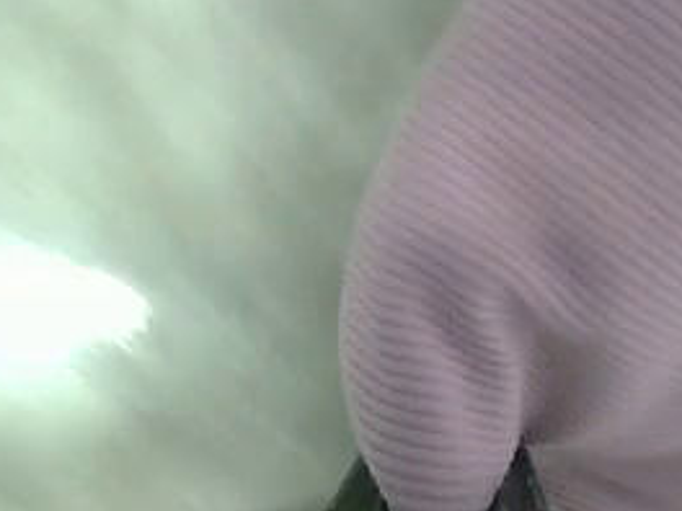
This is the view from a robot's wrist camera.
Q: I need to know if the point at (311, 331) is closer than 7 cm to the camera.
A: no
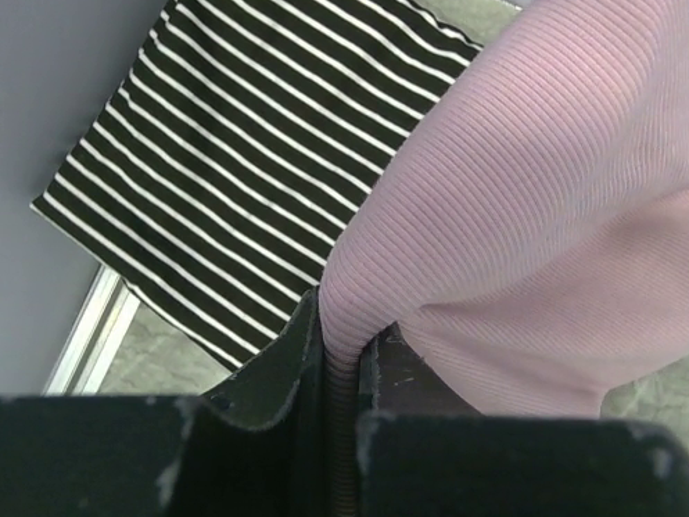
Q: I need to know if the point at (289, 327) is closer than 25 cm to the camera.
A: yes
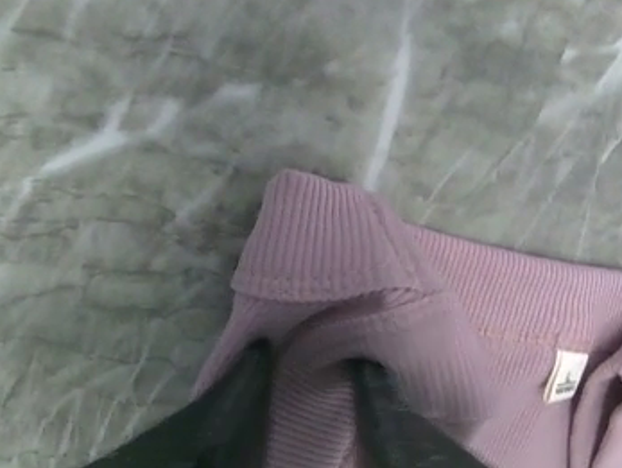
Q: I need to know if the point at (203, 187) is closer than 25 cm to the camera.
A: yes
